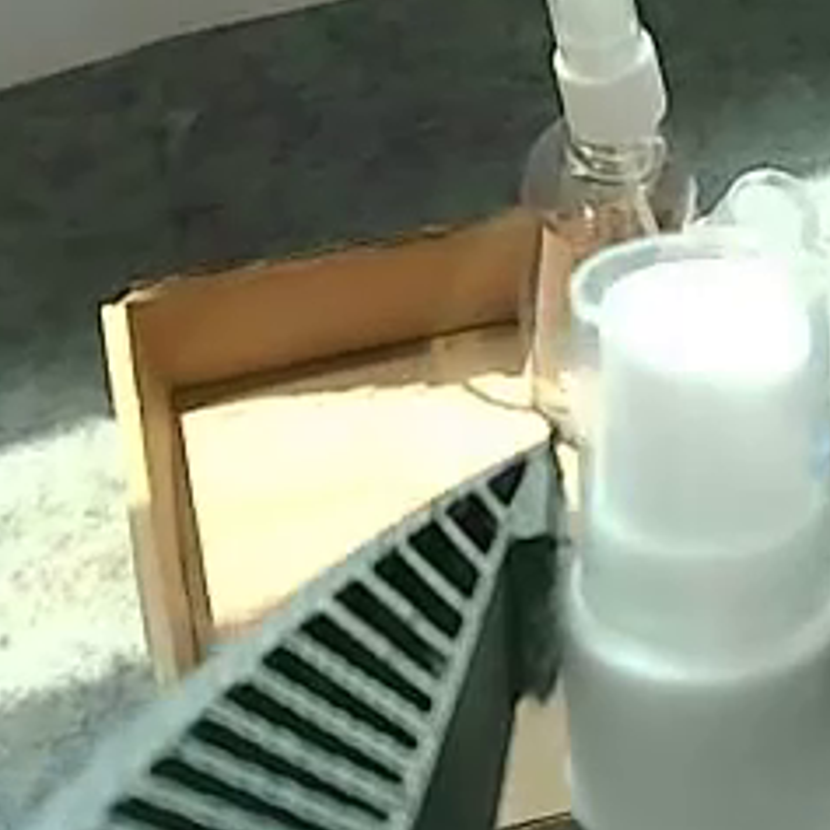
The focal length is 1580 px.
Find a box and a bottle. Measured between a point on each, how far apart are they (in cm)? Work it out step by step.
Box: pixel (313, 397), depth ~ 42.0 cm
Bottle: pixel (607, 187), depth ~ 35.8 cm
Difference across the image ~ 9.5 cm
Depth difference = 42.0 - 35.8 = 6.2 cm
Total distance = sqrt(difference across the image**2 + depth difference**2) = sqrt(9.5**2 + 6.2**2) = 11.3 cm
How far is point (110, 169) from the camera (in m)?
0.468
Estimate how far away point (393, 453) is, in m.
0.412
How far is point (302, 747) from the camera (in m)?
0.098
